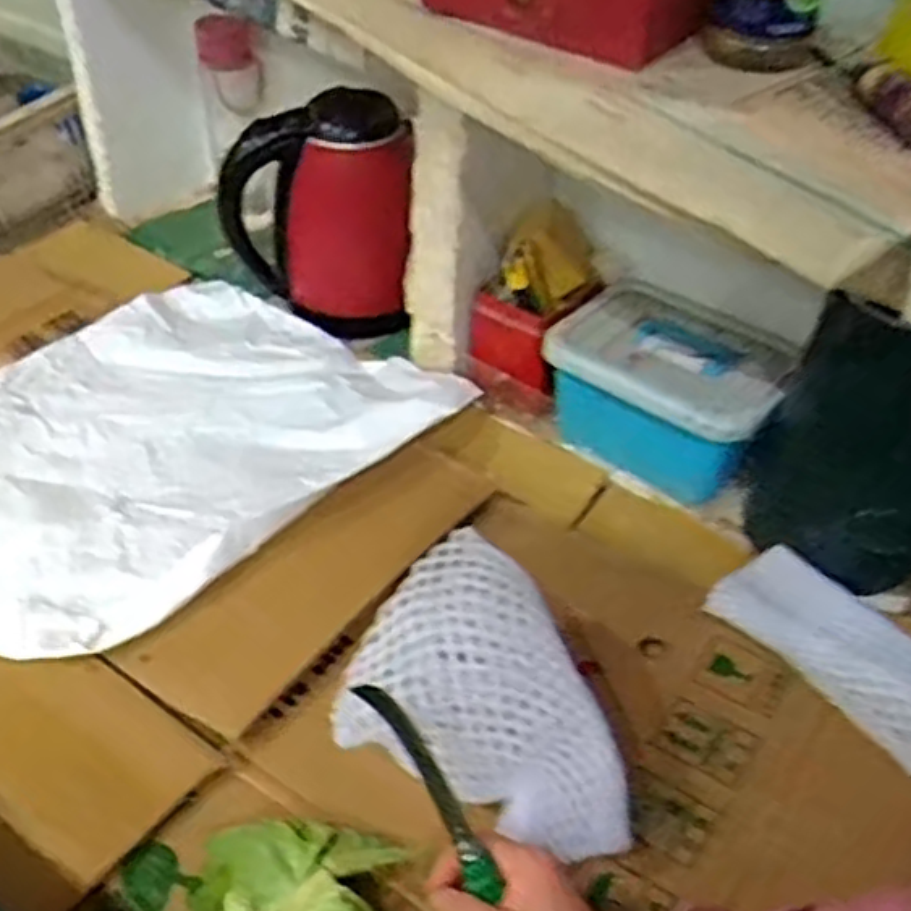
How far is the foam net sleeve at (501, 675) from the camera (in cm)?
60.0
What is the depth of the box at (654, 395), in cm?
85.1
